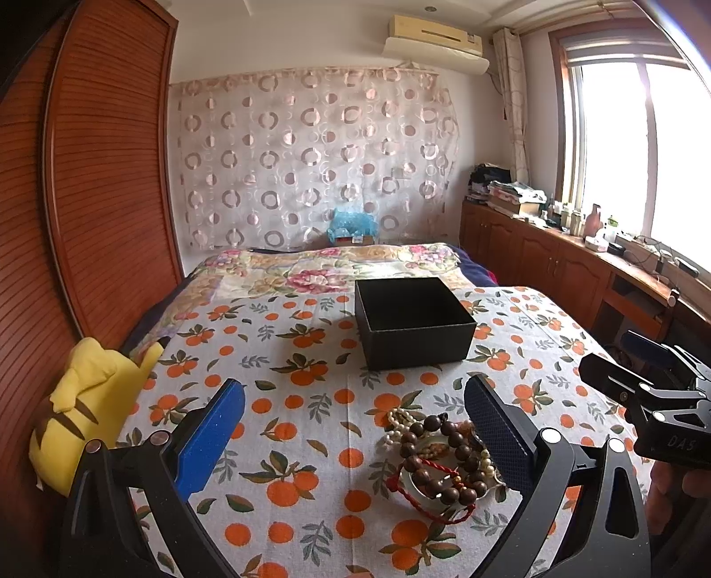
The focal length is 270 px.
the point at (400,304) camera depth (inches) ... 15.7
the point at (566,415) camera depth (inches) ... 8.8
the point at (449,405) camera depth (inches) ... 10.3
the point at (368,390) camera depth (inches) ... 11.2
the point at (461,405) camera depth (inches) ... 10.2
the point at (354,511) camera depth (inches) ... 6.6
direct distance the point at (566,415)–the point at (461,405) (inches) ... 5.4
